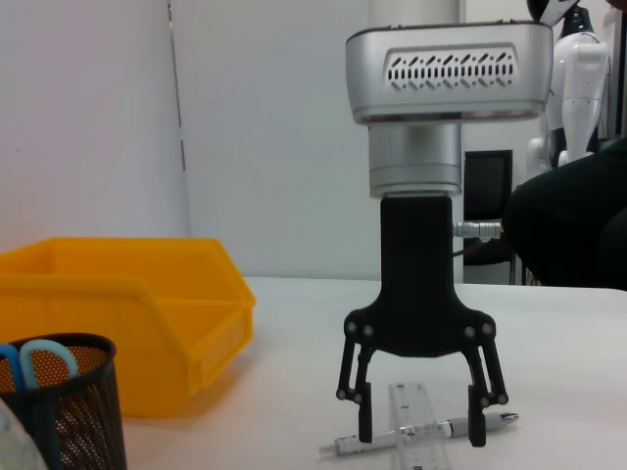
Depth estimate for the surface at (601, 321), please. Answer in millimetres.
Answer: About 634 mm from the camera.
How much distance lies between the surface at (184, 266) and the surface at (137, 64), point to point, in millimetres?
Answer: My estimate is 334 mm.
Am I right that the surface at (184, 266) is closer to the camera than the surface at (332, 51), or not?
Answer: yep
what depth is the surface at (137, 64) at
Answer in millimetres.
Answer: Its depth is about 765 mm.
Based on this photo, what's the distance between the surface at (188, 32) and the surface at (388, 35), in millimetres?
Answer: Straight line: 648 mm.
depth from camera for the surface at (188, 32)
Answer in millimetres.
Answer: 838 mm from the camera.
Say the depth of the surface at (388, 35). Answer in millimetres.
Answer: It's roughly 255 mm from the lens.
